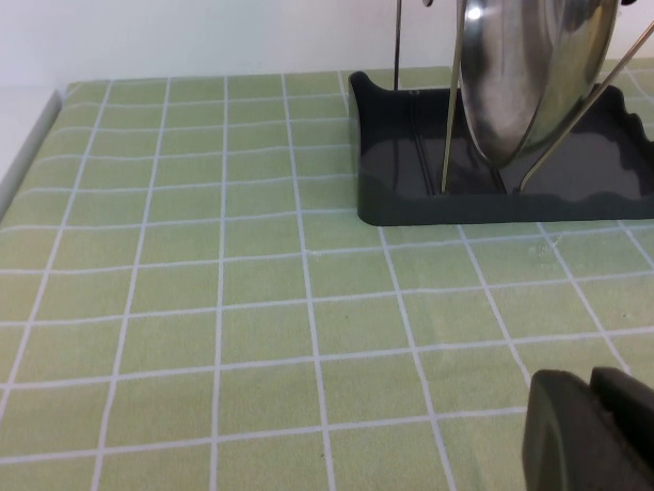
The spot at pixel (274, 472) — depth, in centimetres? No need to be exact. About 28 centimetres from the camera.
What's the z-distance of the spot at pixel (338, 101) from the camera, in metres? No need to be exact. Approximately 0.56 metres.
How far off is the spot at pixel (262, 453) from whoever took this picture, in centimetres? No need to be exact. Somewhere near 29 centimetres.
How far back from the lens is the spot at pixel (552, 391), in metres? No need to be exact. 0.10 metres, roughly.
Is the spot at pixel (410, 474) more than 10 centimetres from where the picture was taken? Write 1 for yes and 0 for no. 1
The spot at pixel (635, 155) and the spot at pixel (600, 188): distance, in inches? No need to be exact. Somewhere around 2 inches.
